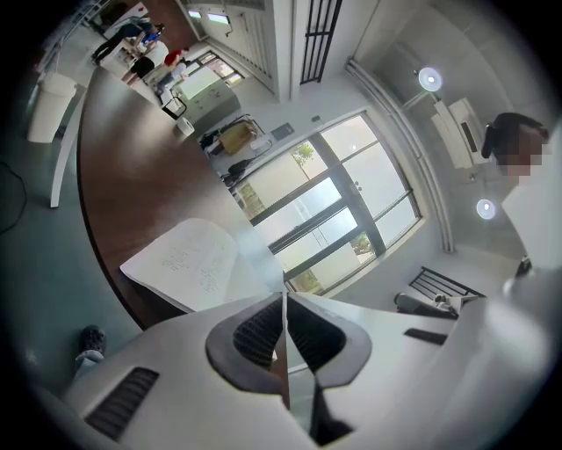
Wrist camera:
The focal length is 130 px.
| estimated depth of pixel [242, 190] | 302 cm |
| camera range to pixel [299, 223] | 302 cm |
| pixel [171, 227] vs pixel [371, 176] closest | pixel [171, 227] |
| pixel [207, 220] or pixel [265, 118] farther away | pixel [265, 118] |
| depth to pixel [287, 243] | 306 cm |
